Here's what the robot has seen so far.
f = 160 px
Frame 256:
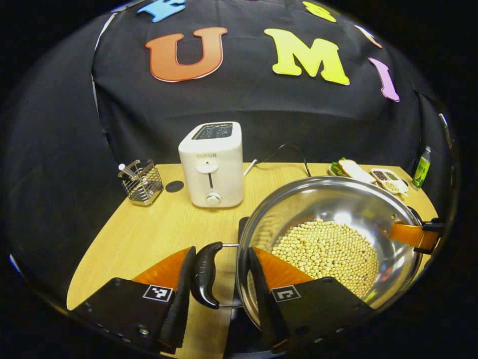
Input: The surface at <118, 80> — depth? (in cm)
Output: About 35.7cm.
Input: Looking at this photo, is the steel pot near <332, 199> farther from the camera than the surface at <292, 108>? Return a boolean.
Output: false
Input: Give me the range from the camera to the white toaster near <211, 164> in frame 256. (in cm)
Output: That's 26.4cm.
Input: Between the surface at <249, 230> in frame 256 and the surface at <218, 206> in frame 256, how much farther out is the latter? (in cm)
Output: 16.9cm, approximately.
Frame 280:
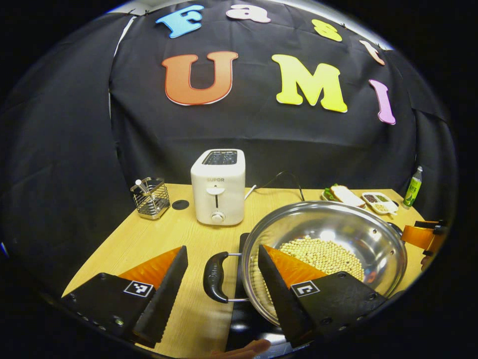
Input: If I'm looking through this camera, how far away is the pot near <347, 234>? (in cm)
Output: Approximately 24.3cm.
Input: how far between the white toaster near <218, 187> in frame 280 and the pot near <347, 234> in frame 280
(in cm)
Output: Straight line: 28.7cm.
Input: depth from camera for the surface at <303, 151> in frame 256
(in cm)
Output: Somewhere near 57.8cm.
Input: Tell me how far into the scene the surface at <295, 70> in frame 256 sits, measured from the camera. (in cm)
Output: That's 42.1cm.
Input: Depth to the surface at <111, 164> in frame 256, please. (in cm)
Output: That's 49.8cm.
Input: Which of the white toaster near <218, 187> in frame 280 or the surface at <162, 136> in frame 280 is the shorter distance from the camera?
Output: It's the white toaster near <218, 187> in frame 280.
